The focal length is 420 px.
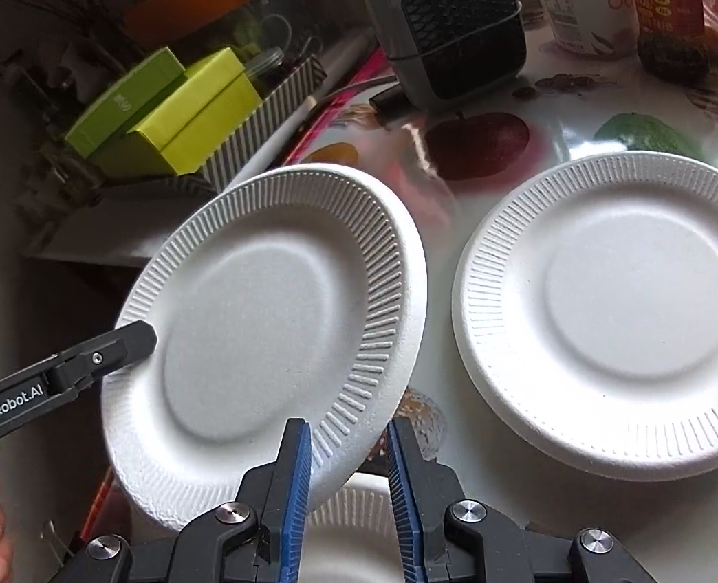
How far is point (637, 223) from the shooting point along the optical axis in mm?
179

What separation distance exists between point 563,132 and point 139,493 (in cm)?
31.4

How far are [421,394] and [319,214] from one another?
9.3 centimetres

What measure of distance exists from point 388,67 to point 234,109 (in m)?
0.179

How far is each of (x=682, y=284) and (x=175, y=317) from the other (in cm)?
25.1

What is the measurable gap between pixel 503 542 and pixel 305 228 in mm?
153

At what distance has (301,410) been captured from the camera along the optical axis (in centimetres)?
14.6

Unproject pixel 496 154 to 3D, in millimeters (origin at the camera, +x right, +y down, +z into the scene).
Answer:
(90, -91, 260)

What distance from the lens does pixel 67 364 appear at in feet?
0.433

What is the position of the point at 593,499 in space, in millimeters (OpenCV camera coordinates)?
(88, 75, 127)

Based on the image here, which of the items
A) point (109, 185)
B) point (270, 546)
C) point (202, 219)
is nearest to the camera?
point (270, 546)

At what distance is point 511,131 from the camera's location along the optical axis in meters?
0.268

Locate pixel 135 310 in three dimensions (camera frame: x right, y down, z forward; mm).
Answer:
(-121, 9, 209)

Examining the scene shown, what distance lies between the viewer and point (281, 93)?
1.441 feet

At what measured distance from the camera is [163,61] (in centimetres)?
36.8

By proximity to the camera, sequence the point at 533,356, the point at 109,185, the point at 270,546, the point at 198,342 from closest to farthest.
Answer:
the point at 270,546, the point at 533,356, the point at 198,342, the point at 109,185

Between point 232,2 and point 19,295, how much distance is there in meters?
0.787

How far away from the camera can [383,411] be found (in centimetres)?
12.2

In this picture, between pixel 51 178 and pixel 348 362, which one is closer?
pixel 348 362

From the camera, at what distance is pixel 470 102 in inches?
12.21

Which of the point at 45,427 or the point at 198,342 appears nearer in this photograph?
the point at 198,342

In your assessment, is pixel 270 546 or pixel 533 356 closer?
pixel 270 546

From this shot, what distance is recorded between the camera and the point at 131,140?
38.6 centimetres
